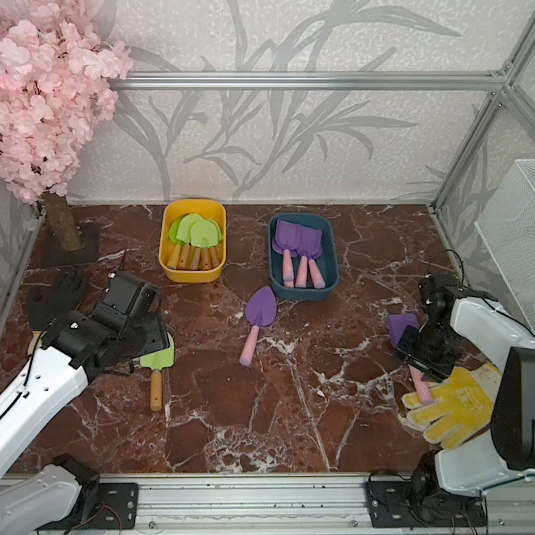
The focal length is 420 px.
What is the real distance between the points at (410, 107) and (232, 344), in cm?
72.4
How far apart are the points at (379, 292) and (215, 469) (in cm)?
56.2
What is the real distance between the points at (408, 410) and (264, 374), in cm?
29.8
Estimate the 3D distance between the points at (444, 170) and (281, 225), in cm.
49.5
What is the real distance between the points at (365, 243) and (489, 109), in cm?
42.7
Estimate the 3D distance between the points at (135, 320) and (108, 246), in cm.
58.1
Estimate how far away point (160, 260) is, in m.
1.031
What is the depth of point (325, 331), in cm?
97.9
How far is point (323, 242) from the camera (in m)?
1.116
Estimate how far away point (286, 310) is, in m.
1.010
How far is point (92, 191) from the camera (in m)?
1.245
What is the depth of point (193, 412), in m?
0.858
